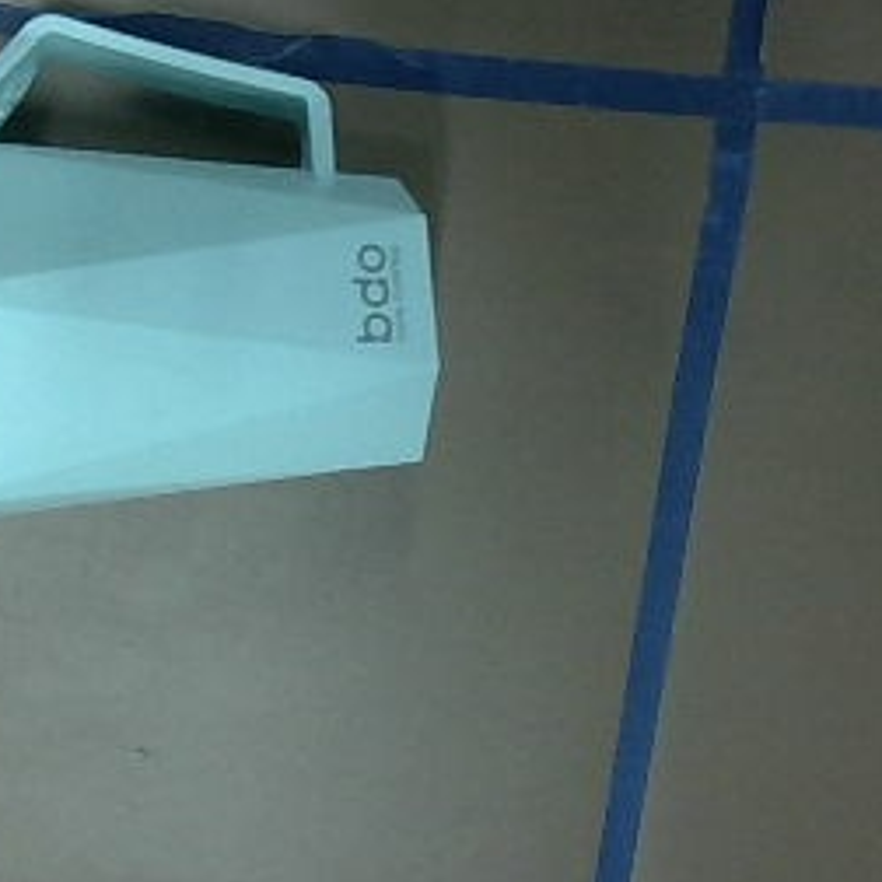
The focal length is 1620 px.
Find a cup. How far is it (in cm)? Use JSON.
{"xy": [169, 341], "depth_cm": 32.0}
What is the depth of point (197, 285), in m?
0.323
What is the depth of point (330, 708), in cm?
42.2
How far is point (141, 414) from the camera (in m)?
0.323
